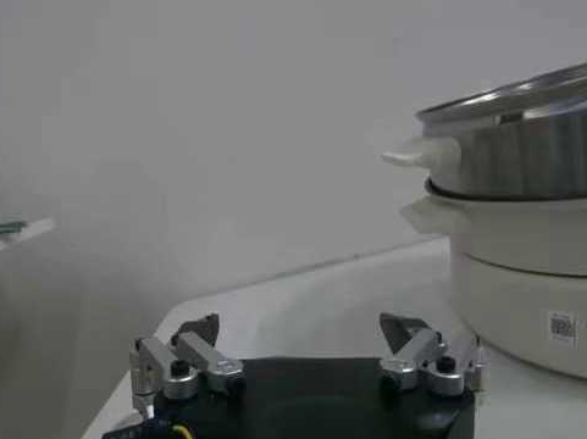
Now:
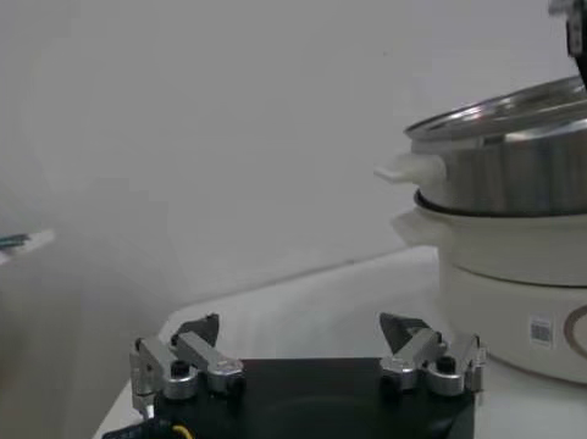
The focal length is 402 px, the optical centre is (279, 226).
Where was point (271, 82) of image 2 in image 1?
[277, 69]
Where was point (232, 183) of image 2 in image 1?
[236, 174]
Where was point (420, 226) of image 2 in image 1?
[431, 214]
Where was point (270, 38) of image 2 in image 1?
[277, 24]
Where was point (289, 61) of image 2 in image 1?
[297, 48]
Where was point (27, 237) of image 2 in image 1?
[25, 224]
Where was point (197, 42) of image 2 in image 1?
[202, 27]
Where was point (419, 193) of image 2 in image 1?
[430, 180]
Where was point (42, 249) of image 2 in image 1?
[41, 238]
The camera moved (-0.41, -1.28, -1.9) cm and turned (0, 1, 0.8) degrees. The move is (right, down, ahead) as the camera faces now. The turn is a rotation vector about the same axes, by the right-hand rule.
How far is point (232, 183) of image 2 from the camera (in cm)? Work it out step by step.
Same point in image 1: (236, 174)
Lens distortion: small
With the camera's turn undone = (236, 174) rotated by (0, -1, -0.8) degrees = (228, 175)
Parallax in y = 175 - 183 = -8 px, too small to triangulate
Estimated depth ≈ 68.3 cm
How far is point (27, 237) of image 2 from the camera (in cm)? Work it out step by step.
Same point in image 1: (25, 224)
Lens distortion: small
With the camera's turn undone = (25, 224) rotated by (0, -1, -0.8) degrees = (15, 228)
Parallax in x = 15 - 27 = -12 px
Pixels from centre = 15 - 279 = -264 px
Depth = (focal length × move right - pixels from centre × move ahead) / parallax = (402 × (-0.41) - (-264) × (-1.9)) / (-12) = (-164.82 - 501.6) / (-12) = -666.42 / (-12) = 55.5 cm
